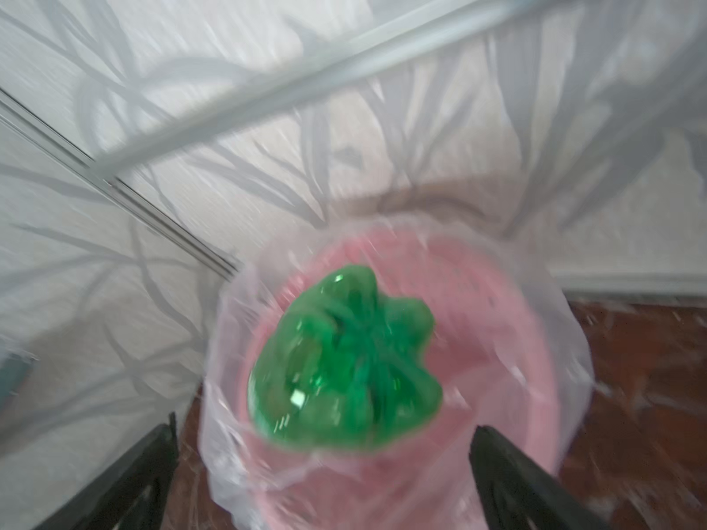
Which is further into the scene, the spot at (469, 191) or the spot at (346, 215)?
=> the spot at (346, 215)
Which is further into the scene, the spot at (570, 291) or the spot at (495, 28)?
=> the spot at (570, 291)
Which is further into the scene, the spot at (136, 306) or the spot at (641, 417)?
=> the spot at (136, 306)
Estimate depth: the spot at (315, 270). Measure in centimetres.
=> 34.3 cm
